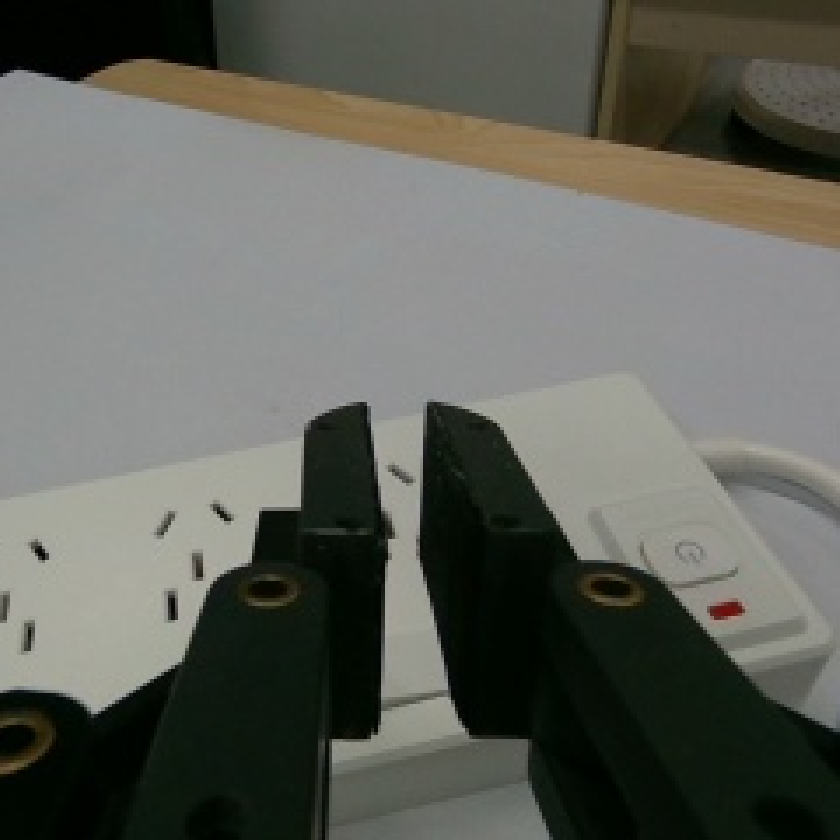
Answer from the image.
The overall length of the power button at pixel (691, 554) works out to 1.8 cm.
